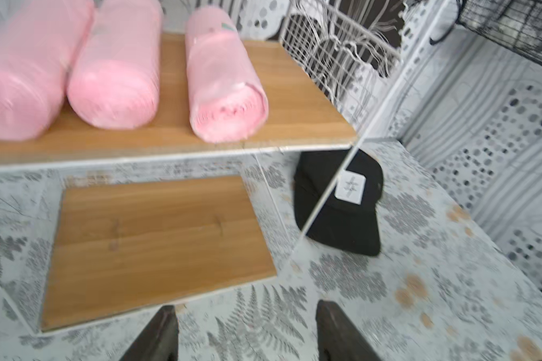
How far vertically does the roll at x=3, y=91 sit from the gripper's forward line, in the gripper's own frame? Report lengths in cm.
=> 5.6 up
lateral offset of the black cap from the gripper fingers? Report lengths in cm.
=> 17.4 right
How far should I advance the hand so its fingertips are level with the black cap? Report lengths in cm.
=> 31.6
How far past the fingertips, in the pointing direction, is the bottom board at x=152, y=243? Report lengths in cm.
=> 23.6
